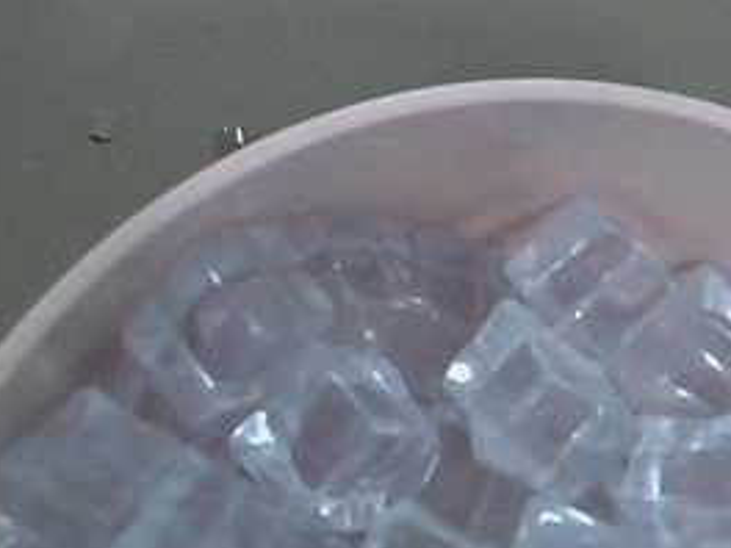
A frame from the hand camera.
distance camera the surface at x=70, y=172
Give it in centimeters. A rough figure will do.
The camera is 27 centimeters from the surface at x=70, y=172.

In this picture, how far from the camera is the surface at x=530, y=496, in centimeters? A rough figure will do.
Close to 21 centimeters.

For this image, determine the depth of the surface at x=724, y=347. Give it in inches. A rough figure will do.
Somewhere near 9 inches.

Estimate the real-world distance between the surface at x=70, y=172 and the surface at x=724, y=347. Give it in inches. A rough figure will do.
approx 5 inches

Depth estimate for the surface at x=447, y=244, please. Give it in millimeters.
Roughly 222 millimeters from the viewpoint.

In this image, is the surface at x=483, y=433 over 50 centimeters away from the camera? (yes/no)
No

